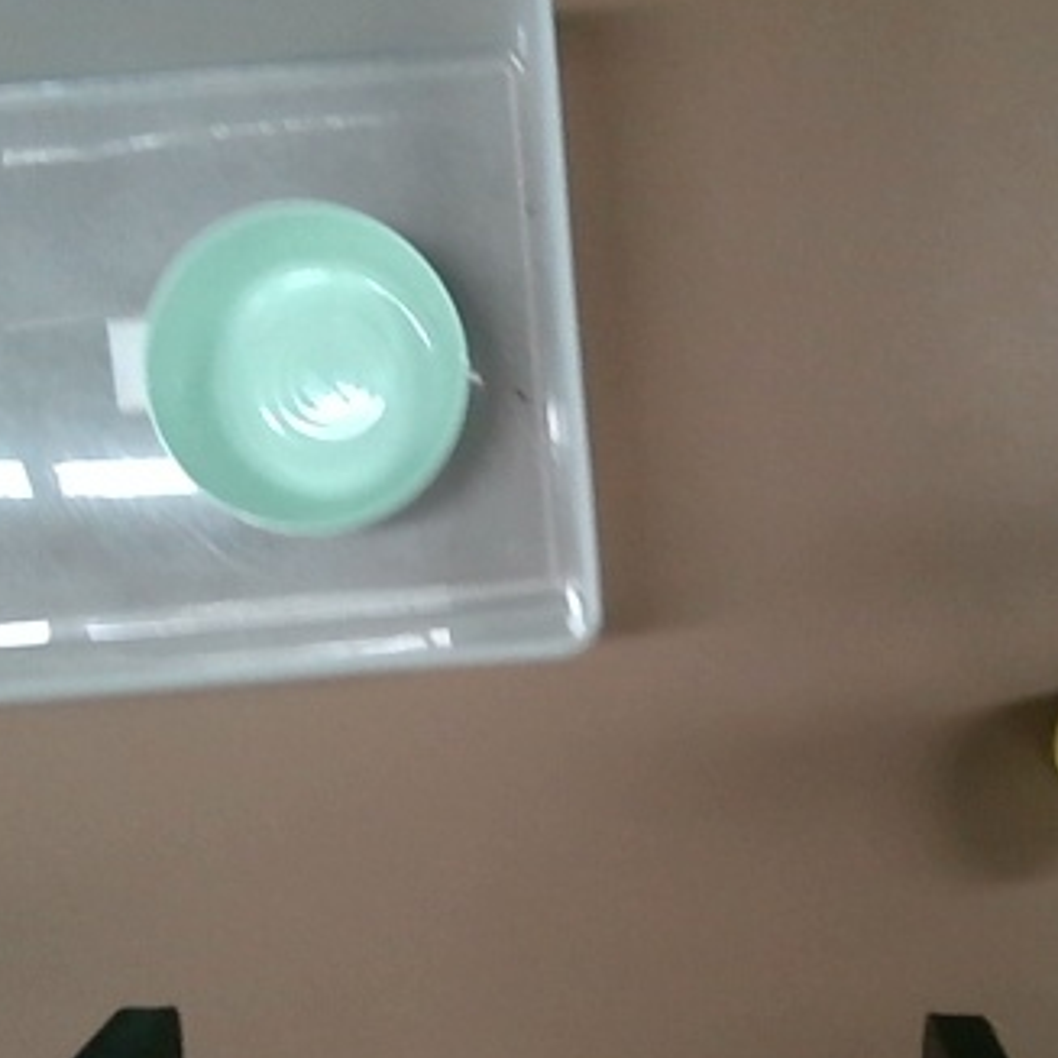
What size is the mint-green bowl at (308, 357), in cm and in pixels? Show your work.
True size ~ 12.6 cm
Edge pixels: (307, 202), (307, 532)
Size in pixels = 532 - 202 = 330 px
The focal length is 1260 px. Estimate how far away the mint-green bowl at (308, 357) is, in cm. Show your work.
Distance = focal length * true size / size in pixels = 1260 * 12.6 / 330 = 48.1 cm
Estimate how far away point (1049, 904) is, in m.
0.538
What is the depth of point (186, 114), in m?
0.491
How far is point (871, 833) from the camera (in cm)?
53.1
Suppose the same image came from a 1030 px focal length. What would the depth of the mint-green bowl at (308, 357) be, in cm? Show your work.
Distance = focal length * true size / size in pixels = 1030 * 12.6 / 330 = 39.3 cm
